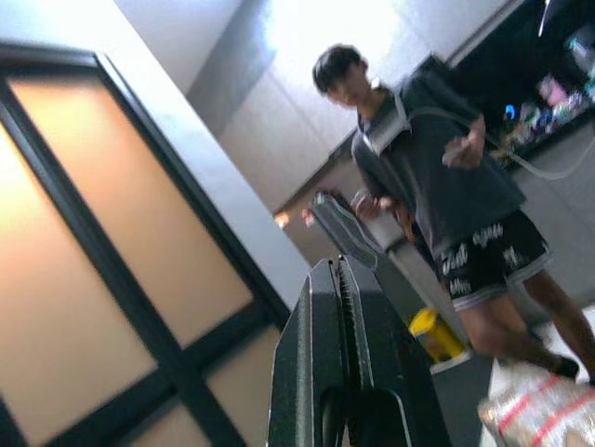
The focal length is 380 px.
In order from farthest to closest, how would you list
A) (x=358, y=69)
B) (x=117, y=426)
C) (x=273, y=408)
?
1. (x=358, y=69)
2. (x=117, y=426)
3. (x=273, y=408)

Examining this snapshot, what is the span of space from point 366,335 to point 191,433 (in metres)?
0.99

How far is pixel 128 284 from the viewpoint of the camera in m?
1.00

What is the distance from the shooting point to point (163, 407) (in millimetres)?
897

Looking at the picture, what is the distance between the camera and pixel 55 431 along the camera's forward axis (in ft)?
2.61

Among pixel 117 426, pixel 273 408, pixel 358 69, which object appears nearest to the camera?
pixel 273 408

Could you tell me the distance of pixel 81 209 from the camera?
1040mm

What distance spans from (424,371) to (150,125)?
56.19 inches

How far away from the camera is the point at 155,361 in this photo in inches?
37.00

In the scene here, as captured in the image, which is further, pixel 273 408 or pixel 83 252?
pixel 83 252

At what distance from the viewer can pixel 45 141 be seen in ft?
3.59

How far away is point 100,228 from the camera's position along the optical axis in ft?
3.42

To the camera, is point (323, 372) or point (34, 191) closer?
point (323, 372)

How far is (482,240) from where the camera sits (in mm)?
1323

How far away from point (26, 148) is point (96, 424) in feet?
2.48

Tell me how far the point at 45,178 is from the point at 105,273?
0.32 meters

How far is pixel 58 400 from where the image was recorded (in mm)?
819

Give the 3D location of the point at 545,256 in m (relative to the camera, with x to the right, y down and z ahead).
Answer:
(0.845, 0.125, 1.286)

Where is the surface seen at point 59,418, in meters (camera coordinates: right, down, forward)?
(-0.513, 0.426, 0.808)

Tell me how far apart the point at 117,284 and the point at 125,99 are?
71.1 centimetres

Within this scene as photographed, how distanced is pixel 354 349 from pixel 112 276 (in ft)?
3.45

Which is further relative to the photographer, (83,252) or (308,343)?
(83,252)

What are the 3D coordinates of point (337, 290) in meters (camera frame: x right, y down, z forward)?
(0.009, 0.017, 0.089)
